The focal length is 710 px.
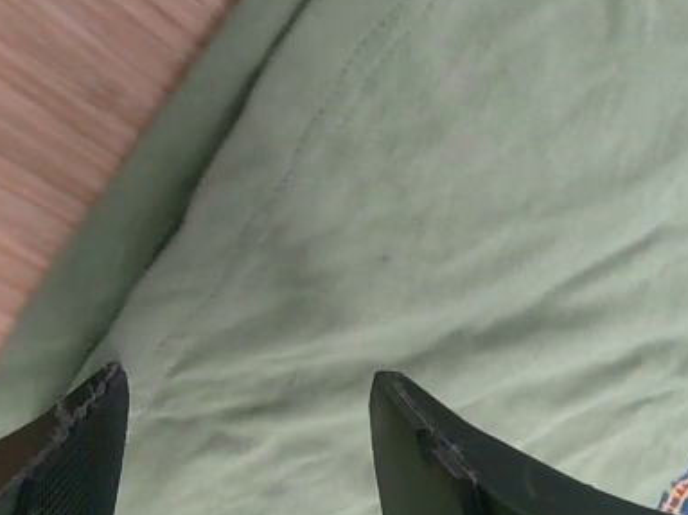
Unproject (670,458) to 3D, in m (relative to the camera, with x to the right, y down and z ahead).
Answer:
(0.124, 0.077, 0.277)

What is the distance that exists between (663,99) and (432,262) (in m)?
0.08

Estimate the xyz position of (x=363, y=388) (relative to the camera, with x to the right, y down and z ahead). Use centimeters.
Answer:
(0.5, 3.5, 18.9)

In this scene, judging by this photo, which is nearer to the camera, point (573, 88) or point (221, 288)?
point (221, 288)

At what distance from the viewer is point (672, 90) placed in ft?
0.65

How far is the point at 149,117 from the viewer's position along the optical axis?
135mm

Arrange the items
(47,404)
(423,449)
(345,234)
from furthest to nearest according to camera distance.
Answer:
(345,234), (47,404), (423,449)

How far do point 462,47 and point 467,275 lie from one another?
59mm

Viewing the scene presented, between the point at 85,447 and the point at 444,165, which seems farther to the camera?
the point at 444,165

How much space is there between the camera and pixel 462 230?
0.604 feet

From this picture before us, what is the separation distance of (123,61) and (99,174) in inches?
0.86

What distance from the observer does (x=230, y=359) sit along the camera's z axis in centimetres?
16.6

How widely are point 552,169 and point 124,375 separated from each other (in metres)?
0.12

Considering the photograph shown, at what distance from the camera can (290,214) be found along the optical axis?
0.519ft

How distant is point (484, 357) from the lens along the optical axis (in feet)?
0.68

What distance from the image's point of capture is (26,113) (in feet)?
0.41

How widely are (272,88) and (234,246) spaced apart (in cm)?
3.5

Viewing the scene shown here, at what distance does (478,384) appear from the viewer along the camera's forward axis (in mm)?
210

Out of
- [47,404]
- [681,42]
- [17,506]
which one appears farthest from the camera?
[681,42]

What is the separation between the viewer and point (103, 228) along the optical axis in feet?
0.46

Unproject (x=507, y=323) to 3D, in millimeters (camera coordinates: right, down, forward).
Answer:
(46, 19, 206)

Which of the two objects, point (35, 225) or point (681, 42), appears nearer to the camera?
point (35, 225)
